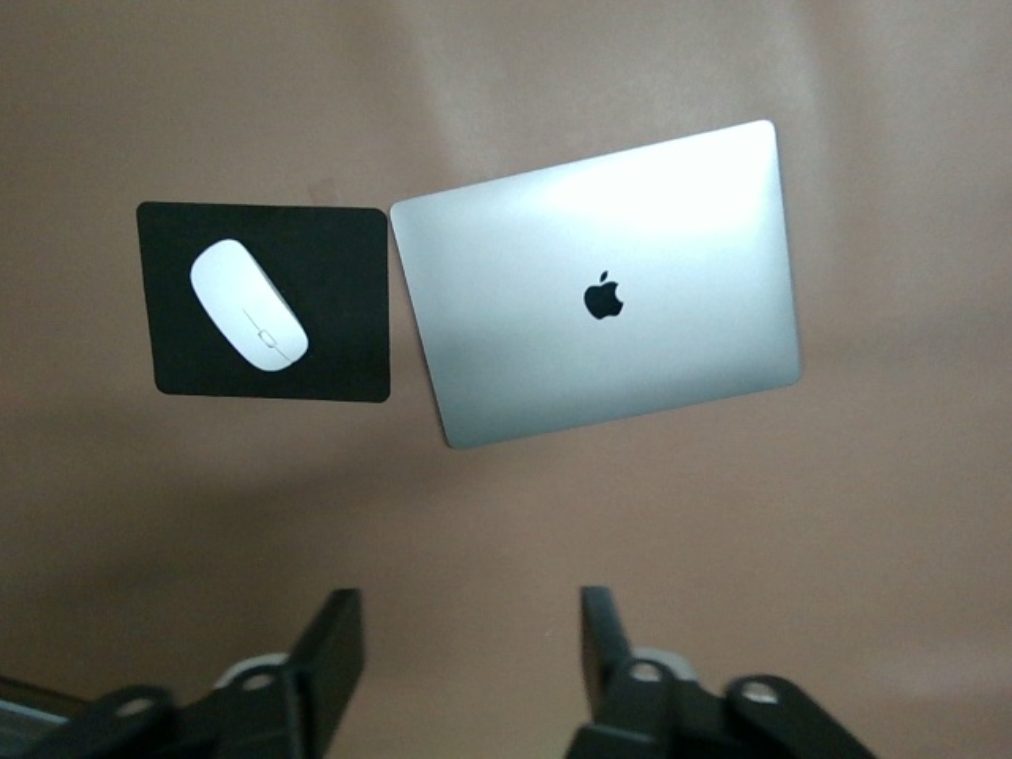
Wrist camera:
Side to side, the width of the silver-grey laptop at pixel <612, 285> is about twenty-one centimetres.
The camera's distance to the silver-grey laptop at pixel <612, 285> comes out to fifty centimetres.
